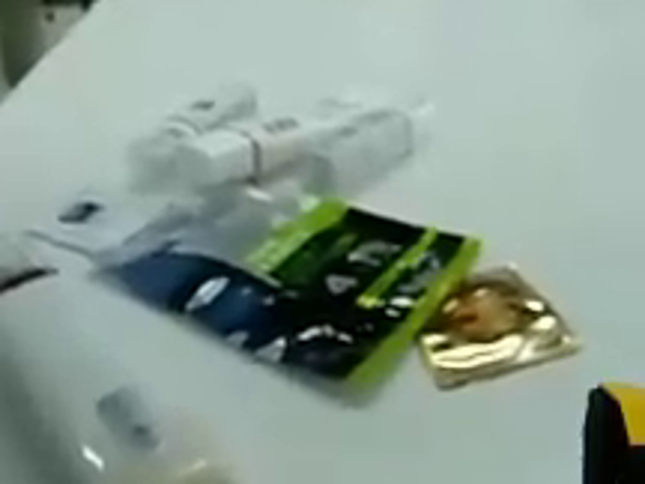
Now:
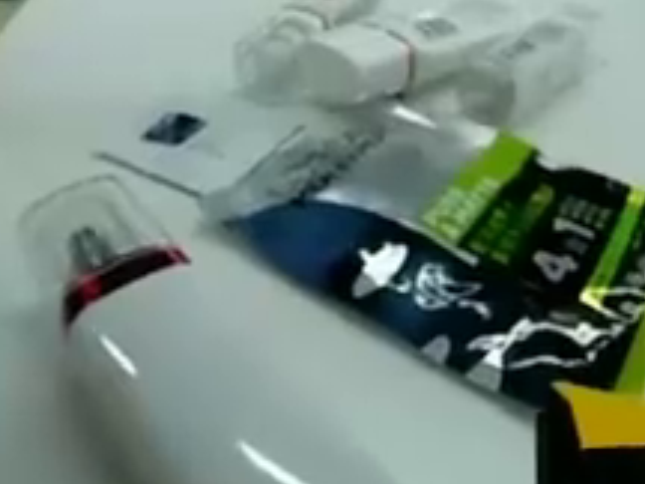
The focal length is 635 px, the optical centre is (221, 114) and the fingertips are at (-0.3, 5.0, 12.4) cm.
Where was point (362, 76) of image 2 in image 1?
[214, 165]
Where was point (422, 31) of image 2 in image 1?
[267, 129]
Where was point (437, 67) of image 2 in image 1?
[279, 155]
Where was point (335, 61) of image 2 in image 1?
[196, 156]
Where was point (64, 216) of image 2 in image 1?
out of view
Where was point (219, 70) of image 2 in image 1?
[123, 171]
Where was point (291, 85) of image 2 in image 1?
[170, 177]
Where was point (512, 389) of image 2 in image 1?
[290, 360]
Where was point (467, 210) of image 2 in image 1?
[280, 253]
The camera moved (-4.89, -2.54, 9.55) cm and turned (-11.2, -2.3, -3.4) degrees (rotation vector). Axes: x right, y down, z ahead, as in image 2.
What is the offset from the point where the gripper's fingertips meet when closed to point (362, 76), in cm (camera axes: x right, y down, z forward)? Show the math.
Match in image 1: (214, 165)
Lens distortion: small
Without the rotation = (214, 165) rotated by (11.2, 2.3, 3.4) degrees = (240, 41)
Disparity in x = 240 - 362 = -122 px
Pixels from centre = 240 - 221 = 19 px
Depth = (focal length · move right - pixels from centre · move ahead) / disparity = (635 · (-4.89) - 19 · 9.55) / (-122) = (-3105.15 - 181.45) / (-122) = -3286.6 / (-122) = 26.9 cm
Right of the camera = (x - centre x) · depth / focal length = (362 - 221) · 26.9 / 635 = 6.0 cm
Down from the camera = (y - centre y) · depth / focal length = (76 - 114) · 26.9 / 635 = -1.6 cm
Offset = (right, down, depth) - fingertips = (6.0, -1.6, 26.9) - (-0.3, 5.0, 12.4) = (6.3, -6.6, 14.5) cm
Would the fingertips close on that exact spot? no
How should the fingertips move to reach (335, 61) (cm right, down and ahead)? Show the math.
Match in image 1: (196, 156)
Lens distortion: small
Without the rotation = (196, 156) rotated by (11.2, 2.3, 3.4) degrees = (223, 31)
Disparity in x = 223 - 335 = -112 px
Pixels from centre = 223 - 221 = 2 px
Depth = (focal length · move right - pixels from centre · move ahead) / disparity = (635 · (-4.89) - 2 · 9.55) / (-112) = (-3105.15 - 19.1) / (-112) = -3124.25 / (-112) = 27.9 cm
Right of the camera = (x - centre x) · depth / focal length = (335 - 221) · 27.9 / 635 = 5.0 cm
Down from the camera = (y - centre y) · depth / focal length = (61 - 114) · 27.9 / 635 = -2.3 cm
Offset = (right, down, depth) - fingertips = (5.0, -2.3, 27.9) - (-0.3, 5.0, 12.4) = (5.3, -7.3, 15.5) cm
Would the fingertips close on that exact spot? no
